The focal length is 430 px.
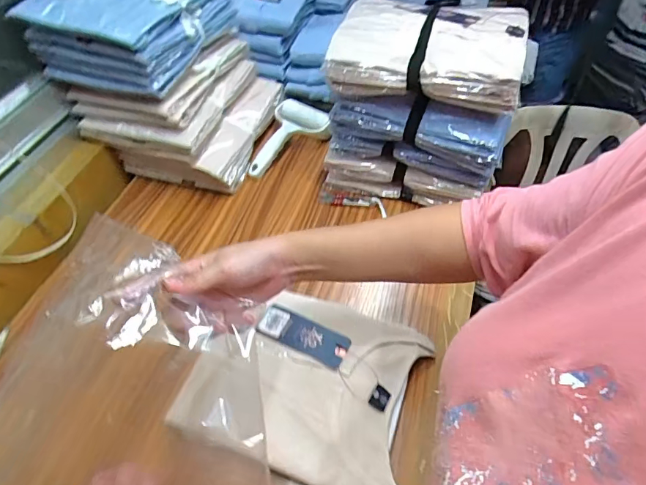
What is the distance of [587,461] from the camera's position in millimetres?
197

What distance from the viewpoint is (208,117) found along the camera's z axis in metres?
0.723

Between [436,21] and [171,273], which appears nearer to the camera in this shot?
[171,273]

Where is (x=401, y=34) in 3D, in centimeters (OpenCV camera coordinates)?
(10.5, -27.9, 57.9)

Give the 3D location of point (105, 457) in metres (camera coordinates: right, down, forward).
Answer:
(-0.258, 0.255, 0.511)

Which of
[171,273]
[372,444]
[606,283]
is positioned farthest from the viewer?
[372,444]

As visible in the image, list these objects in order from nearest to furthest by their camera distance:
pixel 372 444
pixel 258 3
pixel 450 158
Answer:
1. pixel 372 444
2. pixel 450 158
3. pixel 258 3

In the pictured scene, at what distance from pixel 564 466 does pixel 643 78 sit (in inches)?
65.17

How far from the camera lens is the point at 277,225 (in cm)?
73.1

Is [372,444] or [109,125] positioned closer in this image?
[372,444]

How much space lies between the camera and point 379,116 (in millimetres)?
635

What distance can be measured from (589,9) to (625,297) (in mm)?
1259

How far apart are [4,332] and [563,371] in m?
0.691

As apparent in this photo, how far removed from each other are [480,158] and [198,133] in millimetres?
435

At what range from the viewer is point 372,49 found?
594 mm

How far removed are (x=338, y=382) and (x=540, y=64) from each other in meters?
1.167

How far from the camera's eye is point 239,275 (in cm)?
37.6

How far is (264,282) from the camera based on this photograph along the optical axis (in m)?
0.399

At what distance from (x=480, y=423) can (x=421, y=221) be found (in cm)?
20.7

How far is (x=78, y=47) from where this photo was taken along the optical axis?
2.035ft

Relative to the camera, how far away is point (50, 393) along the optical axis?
0.574 metres

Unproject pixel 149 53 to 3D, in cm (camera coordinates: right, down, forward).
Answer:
(-24.2, -26.4, 60.1)

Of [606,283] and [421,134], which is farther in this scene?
[421,134]
